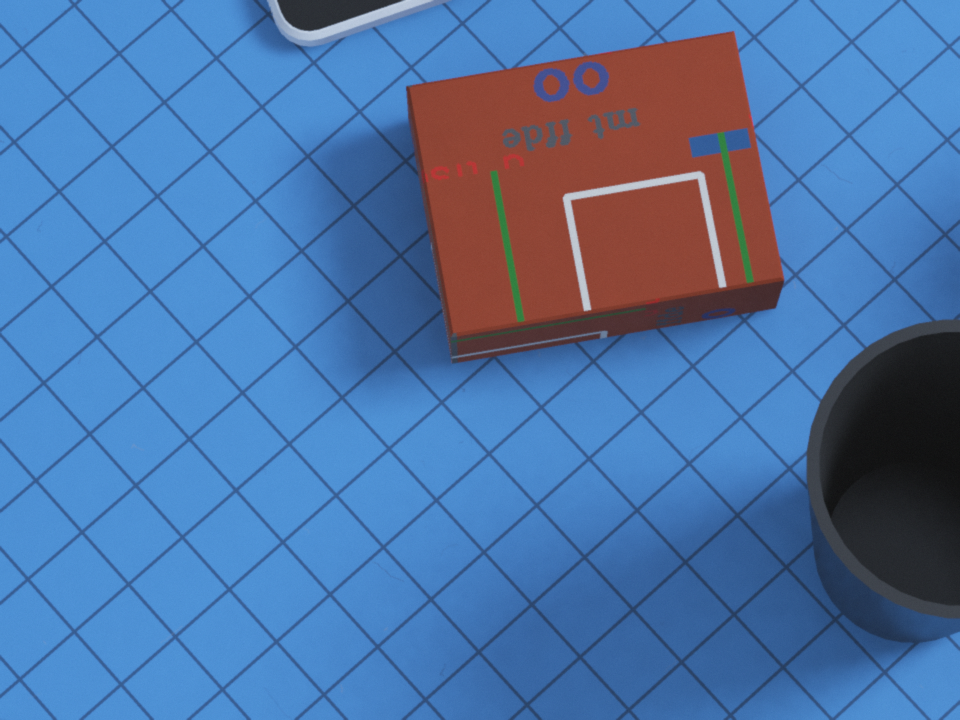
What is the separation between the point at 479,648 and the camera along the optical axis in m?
0.928

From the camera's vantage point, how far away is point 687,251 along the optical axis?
0.921 metres

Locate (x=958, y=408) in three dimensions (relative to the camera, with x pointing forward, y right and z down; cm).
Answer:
(89.2, 11.7, 1.2)

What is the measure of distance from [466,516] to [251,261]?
0.289 feet

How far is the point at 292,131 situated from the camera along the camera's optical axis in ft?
3.152

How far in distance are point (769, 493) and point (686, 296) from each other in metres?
0.058

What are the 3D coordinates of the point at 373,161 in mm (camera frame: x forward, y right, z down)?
(959, -28, -52)

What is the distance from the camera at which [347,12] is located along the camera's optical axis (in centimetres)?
96.0

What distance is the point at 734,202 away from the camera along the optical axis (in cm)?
92.4

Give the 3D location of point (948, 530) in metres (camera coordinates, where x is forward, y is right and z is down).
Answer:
(0.931, 0.120, 0.044)

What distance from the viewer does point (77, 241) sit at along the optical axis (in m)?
0.954

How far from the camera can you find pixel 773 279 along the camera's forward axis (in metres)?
0.920

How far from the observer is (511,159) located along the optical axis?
927 mm

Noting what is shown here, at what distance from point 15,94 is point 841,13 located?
0.722 feet

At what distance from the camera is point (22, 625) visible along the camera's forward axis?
0.930 m

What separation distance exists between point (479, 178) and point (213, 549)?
0.117 meters

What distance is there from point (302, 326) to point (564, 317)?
2.91 inches

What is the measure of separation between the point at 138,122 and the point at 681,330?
15.3cm
